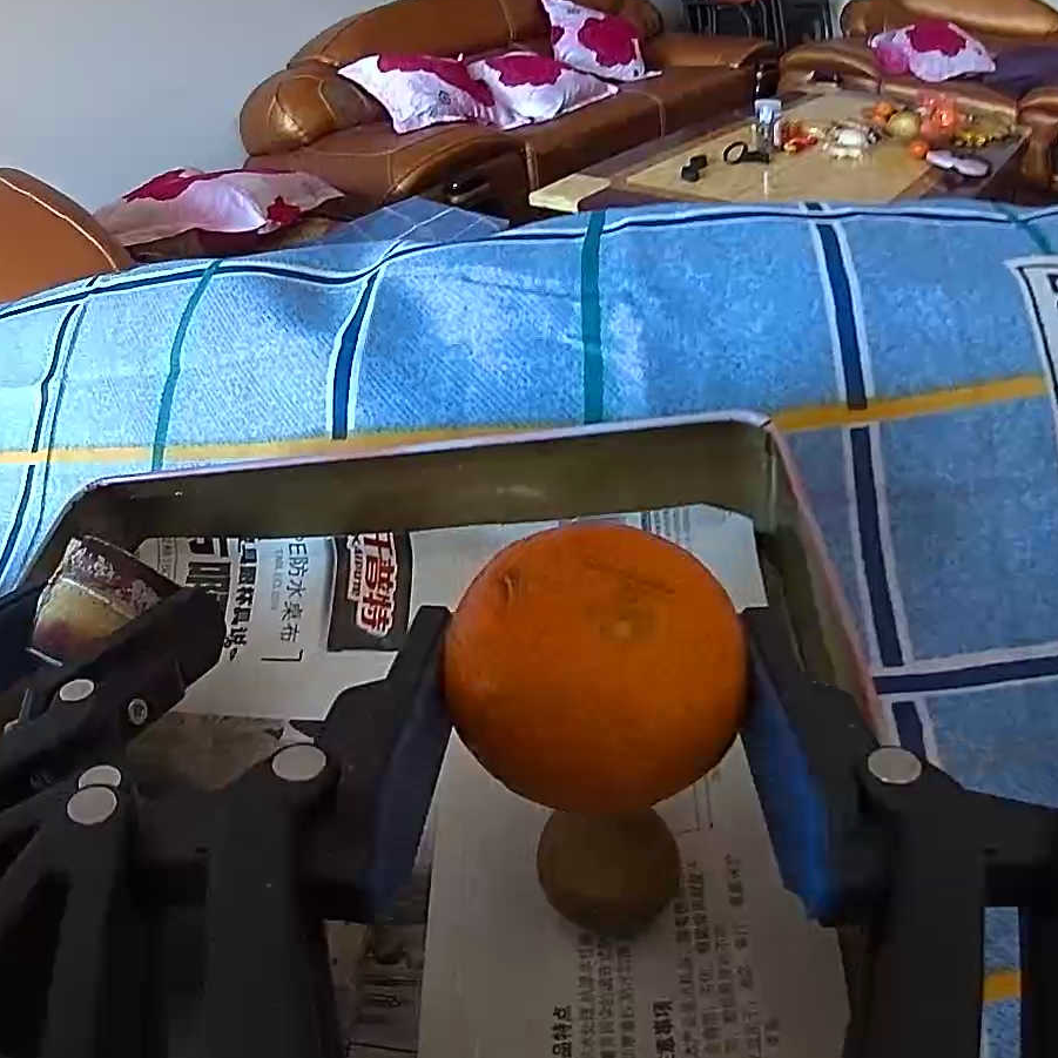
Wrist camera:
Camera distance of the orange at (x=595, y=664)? roughly 9.1 cm
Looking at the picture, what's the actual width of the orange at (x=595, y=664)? roughly 4.3 cm
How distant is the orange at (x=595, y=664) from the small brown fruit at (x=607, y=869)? roughly 5.2 cm
